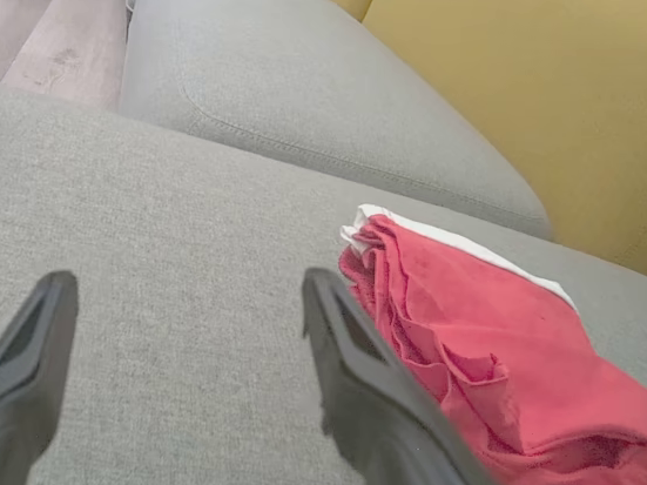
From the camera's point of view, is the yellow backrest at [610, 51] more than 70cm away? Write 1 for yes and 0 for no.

1

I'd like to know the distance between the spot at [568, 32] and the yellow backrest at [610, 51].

10.0cm

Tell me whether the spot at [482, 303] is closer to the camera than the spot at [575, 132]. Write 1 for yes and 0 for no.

1

